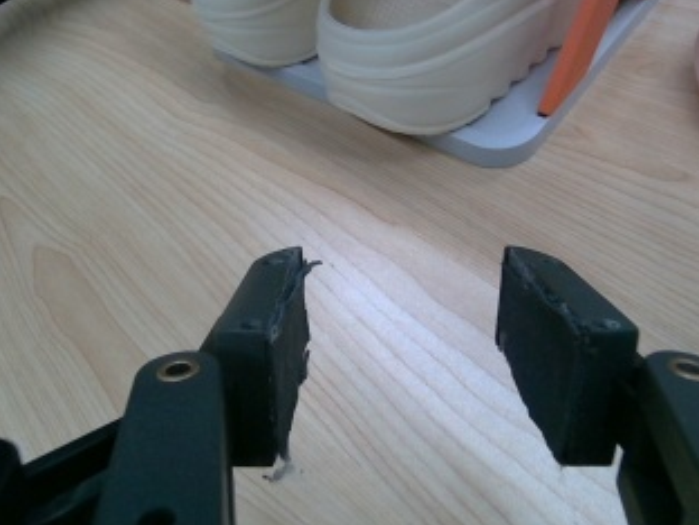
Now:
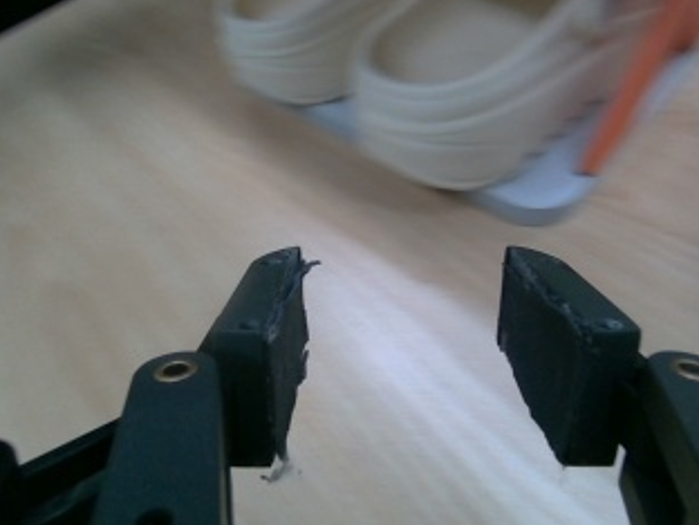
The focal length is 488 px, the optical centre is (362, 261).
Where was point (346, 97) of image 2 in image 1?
[314, 57]
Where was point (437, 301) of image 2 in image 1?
[407, 240]
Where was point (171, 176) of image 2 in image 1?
[148, 142]
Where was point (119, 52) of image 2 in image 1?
[92, 29]
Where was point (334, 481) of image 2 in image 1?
[314, 406]
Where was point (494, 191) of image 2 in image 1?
[458, 134]
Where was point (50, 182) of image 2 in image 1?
[29, 156]
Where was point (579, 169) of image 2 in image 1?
[538, 110]
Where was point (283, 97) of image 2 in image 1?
[253, 59]
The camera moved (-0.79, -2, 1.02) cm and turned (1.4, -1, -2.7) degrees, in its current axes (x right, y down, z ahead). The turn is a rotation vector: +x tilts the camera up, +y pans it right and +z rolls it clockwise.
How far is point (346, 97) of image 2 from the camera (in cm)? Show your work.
Same point in image 1: (314, 57)
Lens distortion: small
Corrected for the turn = (314, 57) rotated by (-1.4, 1, 2.7) degrees = (332, 69)
Shift in y = 69 - 97 = -28 px
Pixels from centre = 69 - 261 = -192 px
Depth = (focal length × move down - pixels from centre × move ahead) / shift = (488 × (-2) - (-192) × 1.02) / (-28) = (-976 - (-195.84)) / (-28) = -780.16 / (-28) = 27.9 cm
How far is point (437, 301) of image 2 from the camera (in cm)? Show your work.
Same point in image 1: (407, 240)
Lens distortion: small
Corrected for the turn = (407, 240) rotated by (-1.4, 1, 2.7) degrees = (416, 254)
Shift in y = 254 - 301 = -47 px
Pixels from centre = 254 - 261 = -7 px
Depth = (focal length × move down - pixels from centre × move ahead) / shift = (488 × (-2) - (-7) × 1.02) / (-47) = (-976 - (-7.14)) / (-47) = -968.86 / (-47) = 20.6 cm
